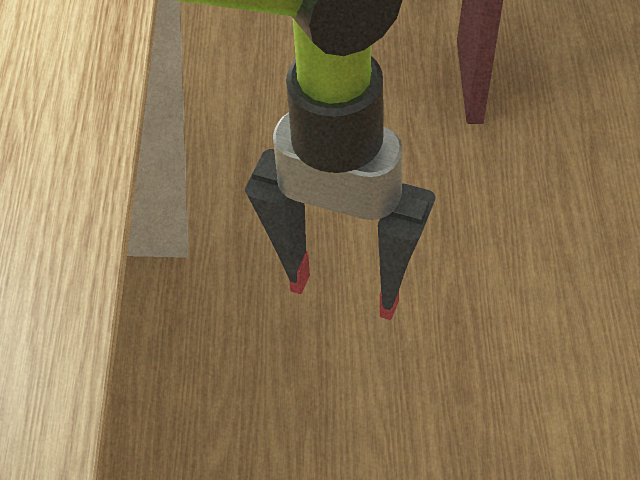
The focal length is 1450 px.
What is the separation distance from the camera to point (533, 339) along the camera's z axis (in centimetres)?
220.0

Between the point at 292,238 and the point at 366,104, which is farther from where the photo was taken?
the point at 292,238

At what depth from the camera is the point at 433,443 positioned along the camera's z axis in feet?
6.74

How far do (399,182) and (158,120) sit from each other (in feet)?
4.24

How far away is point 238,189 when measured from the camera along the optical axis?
2407mm

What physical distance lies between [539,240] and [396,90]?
432 mm

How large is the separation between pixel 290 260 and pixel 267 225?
4.0 centimetres

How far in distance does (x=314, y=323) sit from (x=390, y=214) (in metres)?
1.36

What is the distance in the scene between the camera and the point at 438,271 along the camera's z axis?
2.29m

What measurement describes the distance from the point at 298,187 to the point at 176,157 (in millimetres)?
1318

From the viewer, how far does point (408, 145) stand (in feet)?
8.21

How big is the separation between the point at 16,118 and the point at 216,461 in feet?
2.25

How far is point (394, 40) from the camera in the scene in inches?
106.77

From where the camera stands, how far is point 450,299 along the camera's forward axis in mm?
2251

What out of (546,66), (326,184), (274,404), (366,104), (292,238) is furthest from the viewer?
(546,66)

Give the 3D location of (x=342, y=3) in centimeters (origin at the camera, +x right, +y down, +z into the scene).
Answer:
(1.1, -11.4, 69.8)

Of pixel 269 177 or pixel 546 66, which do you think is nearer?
pixel 269 177

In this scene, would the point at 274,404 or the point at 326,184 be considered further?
the point at 274,404

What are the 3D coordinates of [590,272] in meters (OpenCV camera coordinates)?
(0.431, 0.052, 2.305)

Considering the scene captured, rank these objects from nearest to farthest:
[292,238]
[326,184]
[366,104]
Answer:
1. [366,104]
2. [326,184]
3. [292,238]

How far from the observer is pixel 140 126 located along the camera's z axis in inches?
60.22

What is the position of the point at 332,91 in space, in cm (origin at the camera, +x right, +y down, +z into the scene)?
(0.7, -7.8, 76.1)

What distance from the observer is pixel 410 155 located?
2485 mm
